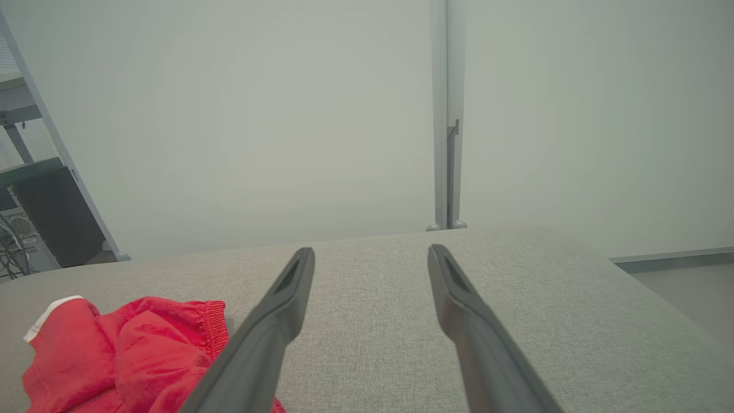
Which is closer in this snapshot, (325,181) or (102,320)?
(102,320)

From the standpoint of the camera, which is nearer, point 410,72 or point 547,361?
point 547,361

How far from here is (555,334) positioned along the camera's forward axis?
0.840ft

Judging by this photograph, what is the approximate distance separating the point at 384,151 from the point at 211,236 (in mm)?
559

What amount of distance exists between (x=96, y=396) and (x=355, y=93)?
0.656m

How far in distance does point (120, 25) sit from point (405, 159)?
2.345 ft

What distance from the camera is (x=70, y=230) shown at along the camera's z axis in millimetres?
1372

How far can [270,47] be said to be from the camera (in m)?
0.617

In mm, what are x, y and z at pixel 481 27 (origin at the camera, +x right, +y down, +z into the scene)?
(244, -429, 588)

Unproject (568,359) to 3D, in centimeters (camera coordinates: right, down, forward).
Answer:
(16.8, 10.8, 23.1)

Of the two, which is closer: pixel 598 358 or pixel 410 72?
pixel 598 358

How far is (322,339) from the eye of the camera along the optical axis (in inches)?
10.70

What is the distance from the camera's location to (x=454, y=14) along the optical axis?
0.580 meters

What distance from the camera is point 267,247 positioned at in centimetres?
48.7

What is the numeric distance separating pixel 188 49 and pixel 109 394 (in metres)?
0.699

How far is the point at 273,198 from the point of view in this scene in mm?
771

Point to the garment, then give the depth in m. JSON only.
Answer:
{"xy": [126, 350], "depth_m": 0.223}

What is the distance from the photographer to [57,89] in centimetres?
66.3
